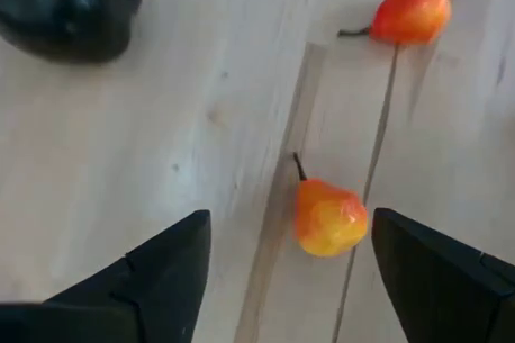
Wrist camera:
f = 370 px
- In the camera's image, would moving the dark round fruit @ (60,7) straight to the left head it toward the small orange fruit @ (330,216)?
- no
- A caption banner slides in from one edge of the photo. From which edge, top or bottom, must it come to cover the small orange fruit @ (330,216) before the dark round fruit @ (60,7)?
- bottom
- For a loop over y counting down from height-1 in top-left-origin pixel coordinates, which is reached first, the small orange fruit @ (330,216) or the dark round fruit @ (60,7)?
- the small orange fruit
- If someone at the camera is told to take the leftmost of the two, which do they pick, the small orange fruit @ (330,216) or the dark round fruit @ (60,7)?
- the dark round fruit
